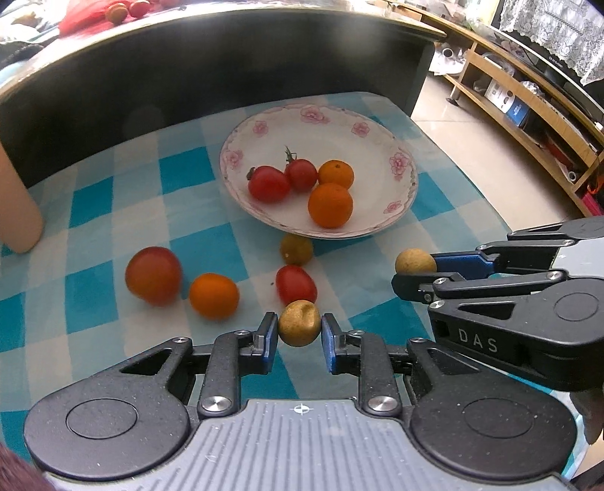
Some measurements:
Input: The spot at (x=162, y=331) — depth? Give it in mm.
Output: 186
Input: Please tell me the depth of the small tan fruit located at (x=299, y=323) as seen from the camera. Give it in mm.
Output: 139
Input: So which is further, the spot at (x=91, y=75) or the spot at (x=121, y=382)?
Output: spot at (x=91, y=75)
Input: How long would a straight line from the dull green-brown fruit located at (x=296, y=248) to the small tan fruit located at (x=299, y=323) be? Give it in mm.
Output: 83
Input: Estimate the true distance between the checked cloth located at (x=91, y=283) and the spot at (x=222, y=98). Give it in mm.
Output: 253
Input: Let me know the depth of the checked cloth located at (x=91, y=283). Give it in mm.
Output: 195
